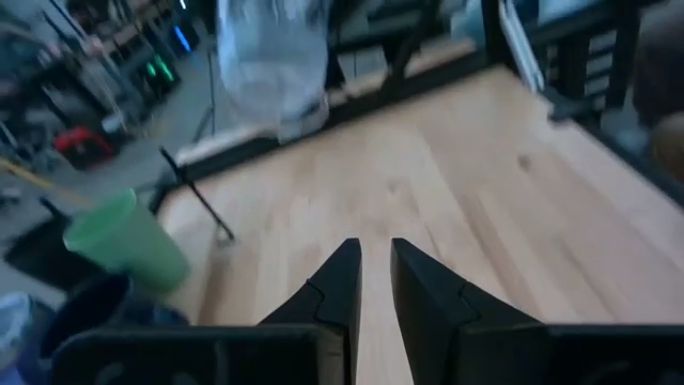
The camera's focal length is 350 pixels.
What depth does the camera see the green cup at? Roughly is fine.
37 cm.
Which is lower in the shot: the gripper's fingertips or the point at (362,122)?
The gripper's fingertips.
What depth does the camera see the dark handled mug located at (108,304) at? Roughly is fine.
36 cm.
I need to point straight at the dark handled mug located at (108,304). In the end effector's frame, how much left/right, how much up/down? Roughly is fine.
Left by 26 cm and down by 18 cm.
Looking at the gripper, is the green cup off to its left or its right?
Left.
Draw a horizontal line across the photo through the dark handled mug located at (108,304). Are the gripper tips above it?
Yes.
